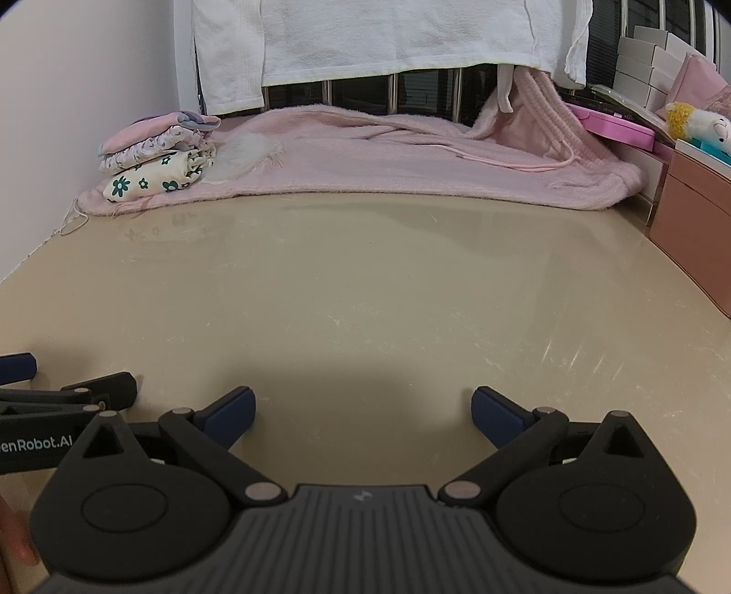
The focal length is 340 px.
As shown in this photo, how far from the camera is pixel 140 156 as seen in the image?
0.35 metres

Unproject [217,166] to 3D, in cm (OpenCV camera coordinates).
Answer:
(-20.7, -20.3, 41.5)

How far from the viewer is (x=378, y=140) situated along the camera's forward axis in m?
0.53

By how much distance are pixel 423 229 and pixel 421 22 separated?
44.4cm

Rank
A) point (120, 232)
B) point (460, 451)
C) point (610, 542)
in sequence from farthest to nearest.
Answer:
point (120, 232)
point (460, 451)
point (610, 542)

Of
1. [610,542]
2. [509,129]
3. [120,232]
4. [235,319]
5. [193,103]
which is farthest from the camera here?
[193,103]

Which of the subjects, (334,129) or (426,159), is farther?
(334,129)

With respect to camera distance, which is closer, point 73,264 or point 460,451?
point 460,451

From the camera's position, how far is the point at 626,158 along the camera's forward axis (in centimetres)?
39.0

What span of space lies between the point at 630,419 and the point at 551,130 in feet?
1.89

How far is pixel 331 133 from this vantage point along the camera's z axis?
21.46 inches

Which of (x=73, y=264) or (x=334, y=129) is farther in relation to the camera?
(x=334, y=129)

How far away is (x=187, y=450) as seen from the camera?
0.215ft

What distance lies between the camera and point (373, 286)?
237 mm

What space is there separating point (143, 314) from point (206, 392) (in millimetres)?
101

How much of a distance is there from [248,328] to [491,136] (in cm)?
60.0

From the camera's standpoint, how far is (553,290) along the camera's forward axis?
0.774ft

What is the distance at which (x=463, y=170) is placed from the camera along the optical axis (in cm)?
44.0

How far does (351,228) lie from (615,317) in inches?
9.46

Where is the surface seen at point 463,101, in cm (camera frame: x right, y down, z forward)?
(20.1, -43.1, 58.3)

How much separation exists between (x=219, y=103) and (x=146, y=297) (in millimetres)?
492

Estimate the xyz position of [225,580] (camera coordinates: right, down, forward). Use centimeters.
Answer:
(-1.9, 3.7, 3.3)

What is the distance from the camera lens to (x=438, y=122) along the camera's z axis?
0.58 meters
